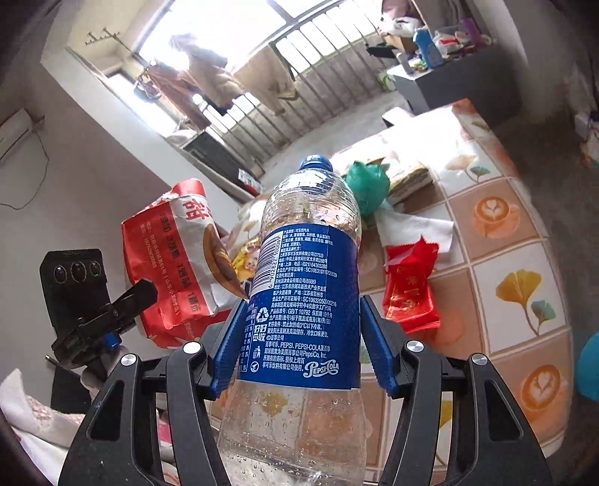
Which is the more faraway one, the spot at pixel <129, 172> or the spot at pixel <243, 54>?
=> the spot at pixel <243, 54>
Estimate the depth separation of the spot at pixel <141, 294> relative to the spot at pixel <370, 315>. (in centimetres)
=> 3.6 centimeters
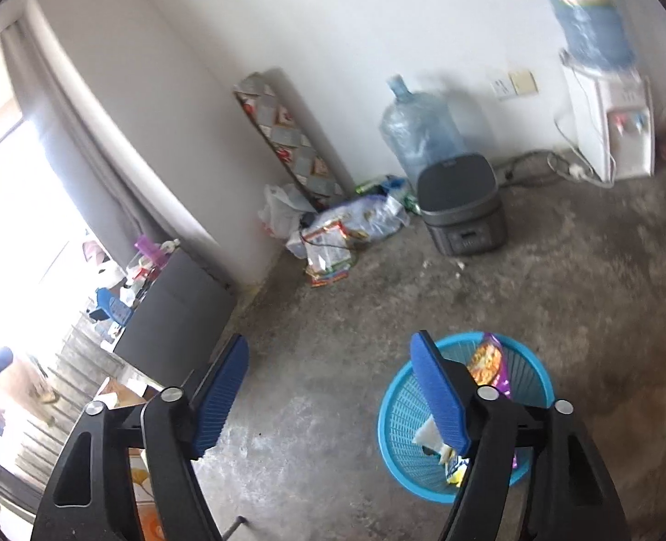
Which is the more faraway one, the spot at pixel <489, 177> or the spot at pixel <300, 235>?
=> the spot at pixel <300, 235>
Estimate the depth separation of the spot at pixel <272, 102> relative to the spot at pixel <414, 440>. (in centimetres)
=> 71.8 centimeters
